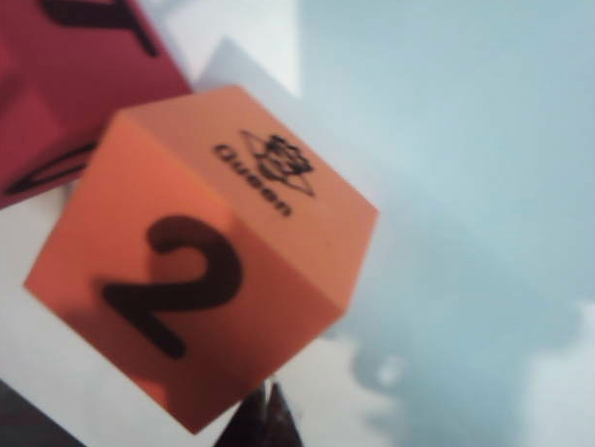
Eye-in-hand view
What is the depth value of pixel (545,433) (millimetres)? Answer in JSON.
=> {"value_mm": 129}
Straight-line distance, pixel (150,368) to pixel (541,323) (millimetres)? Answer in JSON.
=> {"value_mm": 98}
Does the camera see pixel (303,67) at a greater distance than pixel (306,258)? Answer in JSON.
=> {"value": true}
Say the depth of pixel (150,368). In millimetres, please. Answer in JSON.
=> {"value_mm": 92}
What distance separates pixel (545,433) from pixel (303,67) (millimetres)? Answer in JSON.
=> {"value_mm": 124}
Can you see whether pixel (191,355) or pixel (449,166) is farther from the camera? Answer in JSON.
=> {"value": "pixel (449,166)"}
